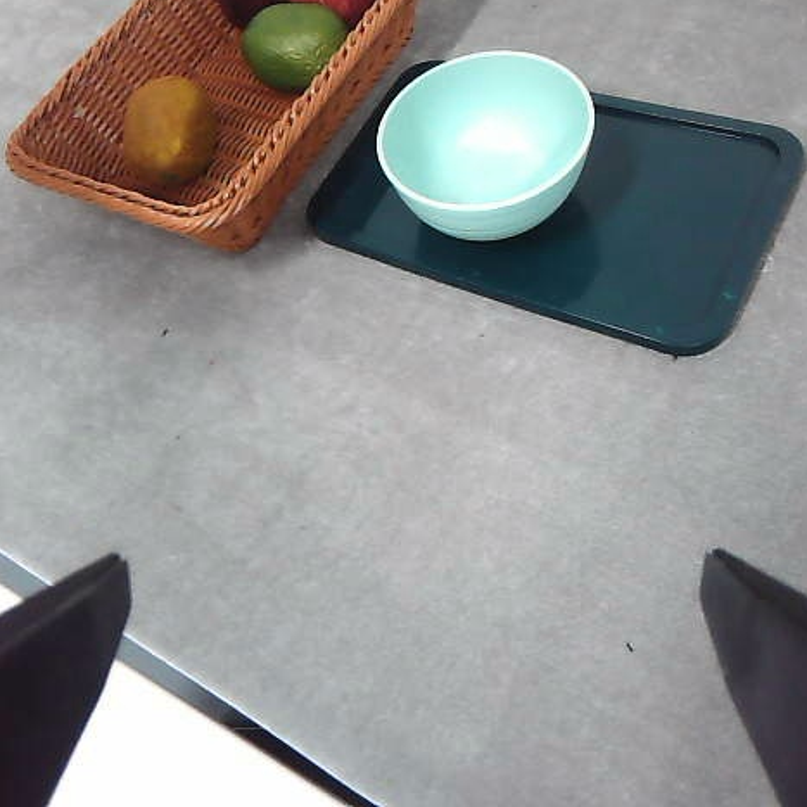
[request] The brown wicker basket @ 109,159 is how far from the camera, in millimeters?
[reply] 550 millimeters, roughly.
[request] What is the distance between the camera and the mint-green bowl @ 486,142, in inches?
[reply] I'd estimate 18.8 inches.
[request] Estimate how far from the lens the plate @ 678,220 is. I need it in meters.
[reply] Its depth is about 0.442 meters.
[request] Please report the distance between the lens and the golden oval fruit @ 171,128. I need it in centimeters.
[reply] About 49.2 centimeters.
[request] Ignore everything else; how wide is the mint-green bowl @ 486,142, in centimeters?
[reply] Looks like 11.8 centimeters.
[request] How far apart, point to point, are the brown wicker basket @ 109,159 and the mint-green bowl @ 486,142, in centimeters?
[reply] About 26.9 centimeters.
